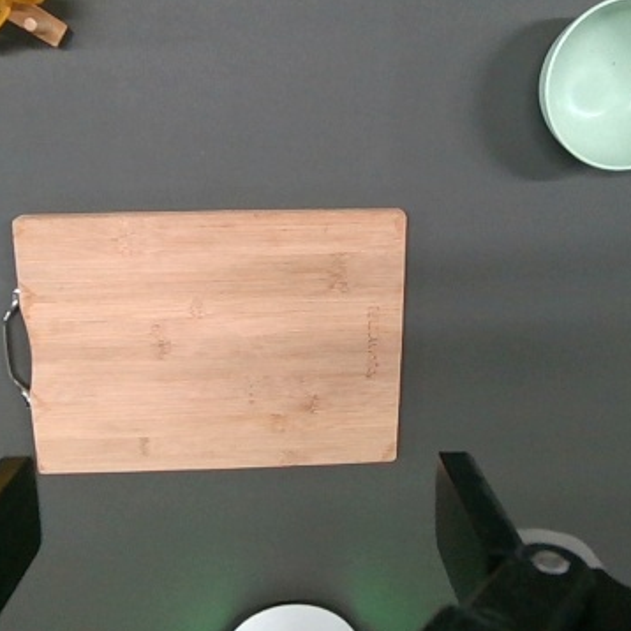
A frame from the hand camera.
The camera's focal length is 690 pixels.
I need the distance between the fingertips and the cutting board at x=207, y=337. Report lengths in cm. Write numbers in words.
forty-four centimetres
